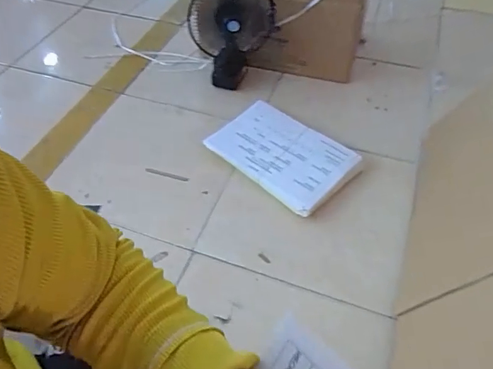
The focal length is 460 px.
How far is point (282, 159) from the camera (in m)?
1.042
